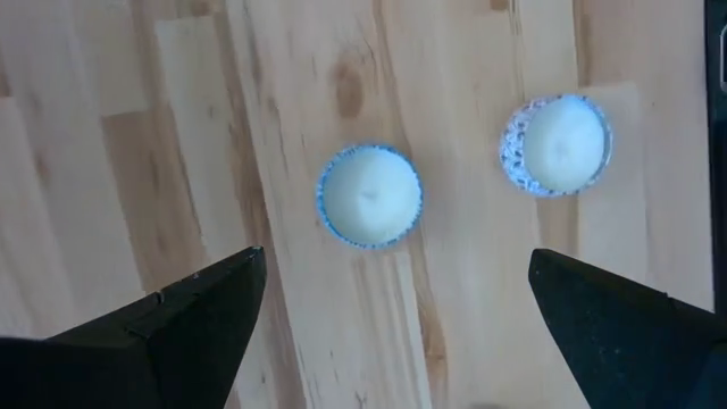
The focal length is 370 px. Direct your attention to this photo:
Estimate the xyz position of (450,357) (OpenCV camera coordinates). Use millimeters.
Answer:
(61, 108, 265)

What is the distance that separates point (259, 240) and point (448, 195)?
0.423 feet

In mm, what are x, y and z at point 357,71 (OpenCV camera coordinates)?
(-5, -87, 234)

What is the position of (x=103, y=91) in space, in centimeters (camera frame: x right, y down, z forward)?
(-15.8, -7.0, 22.0)

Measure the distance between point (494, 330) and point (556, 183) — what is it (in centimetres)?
11.4

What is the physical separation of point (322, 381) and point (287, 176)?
5.68 inches

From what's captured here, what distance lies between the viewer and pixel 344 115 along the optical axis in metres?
0.237

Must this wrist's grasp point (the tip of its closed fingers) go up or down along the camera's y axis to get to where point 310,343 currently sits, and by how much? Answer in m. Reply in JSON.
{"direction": "down", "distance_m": 0.074}

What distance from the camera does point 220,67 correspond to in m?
0.225

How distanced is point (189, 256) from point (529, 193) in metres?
0.233

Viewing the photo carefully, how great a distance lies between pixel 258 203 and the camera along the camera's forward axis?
238 mm

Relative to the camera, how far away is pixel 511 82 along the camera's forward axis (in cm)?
24.5

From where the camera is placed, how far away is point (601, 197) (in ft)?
0.857

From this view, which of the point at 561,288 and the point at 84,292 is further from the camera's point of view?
the point at 84,292

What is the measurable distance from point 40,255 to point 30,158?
0.060 m

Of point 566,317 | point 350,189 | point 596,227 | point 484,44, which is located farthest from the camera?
point 596,227

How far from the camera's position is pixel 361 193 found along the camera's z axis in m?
0.215

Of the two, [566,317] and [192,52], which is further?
[192,52]

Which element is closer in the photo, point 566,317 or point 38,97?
point 566,317

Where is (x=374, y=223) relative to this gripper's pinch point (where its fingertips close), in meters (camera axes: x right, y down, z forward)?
(-0.005, -0.010, 0.108)

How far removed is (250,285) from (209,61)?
0.594 feet

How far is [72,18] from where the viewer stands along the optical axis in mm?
214

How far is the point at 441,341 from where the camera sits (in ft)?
0.862

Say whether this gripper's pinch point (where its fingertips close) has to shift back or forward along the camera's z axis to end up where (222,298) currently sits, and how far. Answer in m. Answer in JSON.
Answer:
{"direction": "back", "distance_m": 0.028}

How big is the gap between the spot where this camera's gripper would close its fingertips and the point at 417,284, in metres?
0.152

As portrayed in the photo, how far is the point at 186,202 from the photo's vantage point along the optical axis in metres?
0.233

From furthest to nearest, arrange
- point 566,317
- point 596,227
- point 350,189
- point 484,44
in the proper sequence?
point 596,227, point 484,44, point 350,189, point 566,317
